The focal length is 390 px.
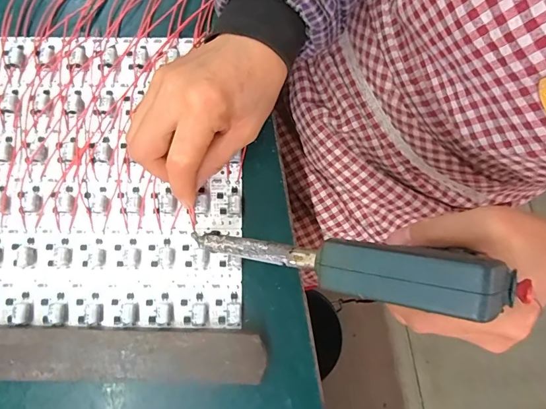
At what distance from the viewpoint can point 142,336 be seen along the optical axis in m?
0.258

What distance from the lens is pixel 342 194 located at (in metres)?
0.410

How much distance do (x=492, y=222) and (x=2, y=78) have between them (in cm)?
36.8

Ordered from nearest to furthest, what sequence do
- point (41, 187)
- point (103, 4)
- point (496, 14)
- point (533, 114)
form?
point (496, 14) → point (533, 114) → point (41, 187) → point (103, 4)

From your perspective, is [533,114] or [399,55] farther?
[399,55]

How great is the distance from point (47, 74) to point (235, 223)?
19.5 centimetres

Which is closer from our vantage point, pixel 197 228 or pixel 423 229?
pixel 423 229

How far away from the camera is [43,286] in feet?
0.886

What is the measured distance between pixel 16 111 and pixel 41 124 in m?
0.022

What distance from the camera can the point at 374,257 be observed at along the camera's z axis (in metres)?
0.198

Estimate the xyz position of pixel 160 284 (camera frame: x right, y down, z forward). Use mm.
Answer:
(-84, 60, 280)

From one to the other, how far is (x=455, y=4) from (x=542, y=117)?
7.7cm

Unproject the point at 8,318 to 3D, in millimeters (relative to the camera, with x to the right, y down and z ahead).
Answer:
(-190, 83, 262)

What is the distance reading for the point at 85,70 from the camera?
0.990 ft

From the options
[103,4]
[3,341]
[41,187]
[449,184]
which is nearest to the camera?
[3,341]

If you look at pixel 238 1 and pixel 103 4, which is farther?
pixel 103 4

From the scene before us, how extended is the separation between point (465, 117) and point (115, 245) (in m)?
0.263

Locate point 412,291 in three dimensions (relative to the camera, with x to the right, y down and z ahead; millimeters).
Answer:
(66, 42, 190)

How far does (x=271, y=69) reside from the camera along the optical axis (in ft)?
0.828

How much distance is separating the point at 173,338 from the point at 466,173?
0.285m

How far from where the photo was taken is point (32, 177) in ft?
0.934

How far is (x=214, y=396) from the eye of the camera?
26.7cm

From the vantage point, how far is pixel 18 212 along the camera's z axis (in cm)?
27.8
